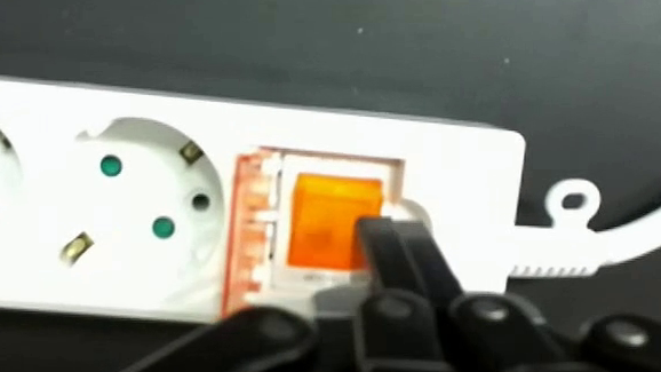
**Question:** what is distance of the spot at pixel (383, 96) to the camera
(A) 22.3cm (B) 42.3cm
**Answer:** (A)

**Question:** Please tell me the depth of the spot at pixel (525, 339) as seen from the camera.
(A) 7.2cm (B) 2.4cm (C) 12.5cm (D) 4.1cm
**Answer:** (C)

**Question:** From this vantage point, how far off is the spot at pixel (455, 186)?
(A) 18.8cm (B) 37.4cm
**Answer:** (A)

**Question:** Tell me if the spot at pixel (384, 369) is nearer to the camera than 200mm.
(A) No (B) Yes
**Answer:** (B)

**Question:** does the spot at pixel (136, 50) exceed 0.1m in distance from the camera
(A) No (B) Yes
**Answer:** (B)

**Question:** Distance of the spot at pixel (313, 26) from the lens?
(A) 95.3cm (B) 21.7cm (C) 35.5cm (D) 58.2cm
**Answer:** (B)

